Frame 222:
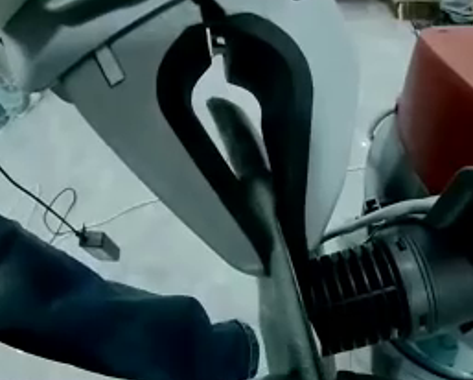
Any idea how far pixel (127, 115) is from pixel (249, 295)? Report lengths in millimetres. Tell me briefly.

That's roughly 501 mm.

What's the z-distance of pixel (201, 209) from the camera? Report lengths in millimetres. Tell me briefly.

Roughly 117 mm.

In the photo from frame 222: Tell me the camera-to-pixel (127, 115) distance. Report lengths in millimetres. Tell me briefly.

The depth is 117 mm.

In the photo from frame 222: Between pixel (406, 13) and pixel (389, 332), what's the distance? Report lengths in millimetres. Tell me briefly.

About 1577 mm apart.

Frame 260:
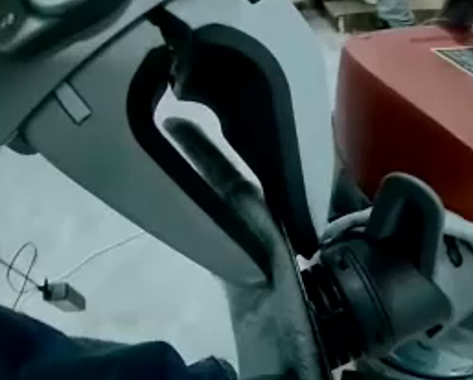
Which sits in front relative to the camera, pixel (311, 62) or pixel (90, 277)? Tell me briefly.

Looks like pixel (311, 62).

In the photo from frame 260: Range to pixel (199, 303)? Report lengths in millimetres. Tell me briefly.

578 mm.

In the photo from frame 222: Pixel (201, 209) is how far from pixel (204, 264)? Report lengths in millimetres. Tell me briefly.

The distance is about 542 mm.

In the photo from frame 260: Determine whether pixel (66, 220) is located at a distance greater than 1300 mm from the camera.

no

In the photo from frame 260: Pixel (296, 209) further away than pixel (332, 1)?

no

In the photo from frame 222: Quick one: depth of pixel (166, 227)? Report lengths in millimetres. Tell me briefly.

Approximately 741 mm.

